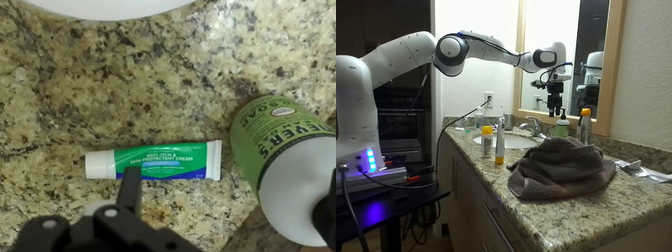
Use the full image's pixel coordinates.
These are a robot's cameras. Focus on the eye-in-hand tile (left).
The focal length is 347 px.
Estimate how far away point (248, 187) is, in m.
0.325
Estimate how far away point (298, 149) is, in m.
0.189
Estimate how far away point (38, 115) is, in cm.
28.8
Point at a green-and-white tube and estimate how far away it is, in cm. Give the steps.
Pixel: (162, 160)
Opposite edges: (85, 159), (220, 160)
Size in the image = sqrt((220 - 85)^2 + (160 - 159)^2) = 135 px
Actual size ≈ 11.6 cm
Distance = focal length * actual size / size in the image = 347 * 11.6 / 135 = 29.8 cm
